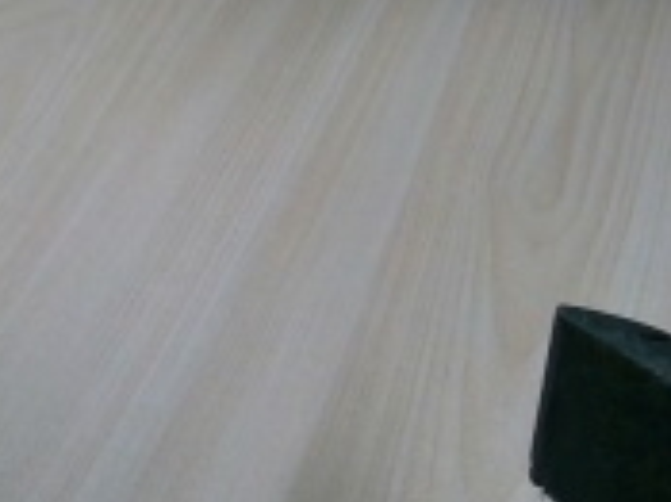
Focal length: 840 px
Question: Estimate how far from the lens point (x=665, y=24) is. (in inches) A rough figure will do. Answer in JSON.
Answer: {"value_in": 12}

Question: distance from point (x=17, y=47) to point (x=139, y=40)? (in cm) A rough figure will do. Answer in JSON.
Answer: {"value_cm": 4}

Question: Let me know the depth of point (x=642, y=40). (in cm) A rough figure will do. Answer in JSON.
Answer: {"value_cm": 30}

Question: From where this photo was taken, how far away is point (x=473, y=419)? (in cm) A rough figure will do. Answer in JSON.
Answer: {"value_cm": 19}

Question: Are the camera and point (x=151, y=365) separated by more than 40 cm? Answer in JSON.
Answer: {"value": false}

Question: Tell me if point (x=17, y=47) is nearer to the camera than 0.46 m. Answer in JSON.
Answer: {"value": true}

